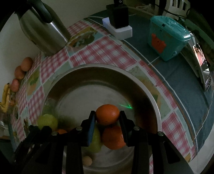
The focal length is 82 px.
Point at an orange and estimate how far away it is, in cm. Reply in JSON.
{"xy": [107, 114], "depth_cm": 10.6}
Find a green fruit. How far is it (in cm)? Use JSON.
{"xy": [95, 140], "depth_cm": 10.3}
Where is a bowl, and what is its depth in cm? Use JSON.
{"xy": [133, 77], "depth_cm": 11.6}
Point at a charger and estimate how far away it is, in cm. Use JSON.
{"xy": [118, 27], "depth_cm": 15.8}
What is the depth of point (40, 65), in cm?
23.5
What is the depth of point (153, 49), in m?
0.158
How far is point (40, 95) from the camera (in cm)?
19.2
